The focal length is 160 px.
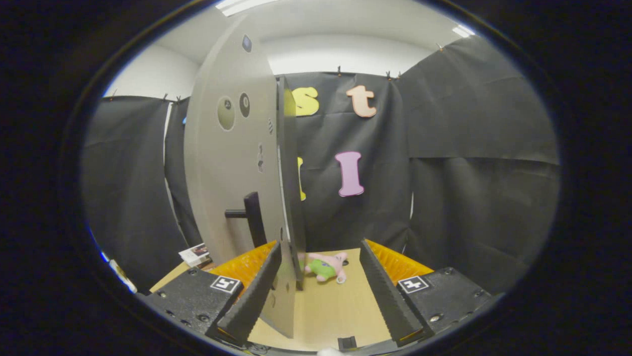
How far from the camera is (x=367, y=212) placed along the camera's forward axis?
37.62 inches

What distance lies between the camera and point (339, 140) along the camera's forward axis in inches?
36.64

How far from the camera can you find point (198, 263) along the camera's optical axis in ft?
1.856

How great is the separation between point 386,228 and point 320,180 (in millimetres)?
580

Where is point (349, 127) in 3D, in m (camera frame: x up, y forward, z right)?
(0.348, 0.920, 0.202)

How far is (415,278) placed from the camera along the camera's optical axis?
66 millimetres

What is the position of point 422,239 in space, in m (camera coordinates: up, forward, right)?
(-0.457, 0.814, 0.691)

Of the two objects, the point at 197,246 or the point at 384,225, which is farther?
the point at 384,225

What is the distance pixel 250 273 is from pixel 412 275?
0.378 ft

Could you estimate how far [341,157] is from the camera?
3.076 feet

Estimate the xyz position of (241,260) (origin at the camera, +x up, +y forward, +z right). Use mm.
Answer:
(-75, 103, -60)

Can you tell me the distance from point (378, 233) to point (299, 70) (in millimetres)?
1412

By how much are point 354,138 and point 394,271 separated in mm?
926

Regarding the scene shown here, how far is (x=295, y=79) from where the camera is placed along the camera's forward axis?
91.5 centimetres

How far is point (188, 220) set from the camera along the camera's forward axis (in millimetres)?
884

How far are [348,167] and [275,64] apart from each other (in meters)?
1.054

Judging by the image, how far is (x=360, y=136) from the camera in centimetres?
91.5

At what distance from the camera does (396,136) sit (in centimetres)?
89.5

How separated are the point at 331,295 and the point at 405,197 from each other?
792 millimetres
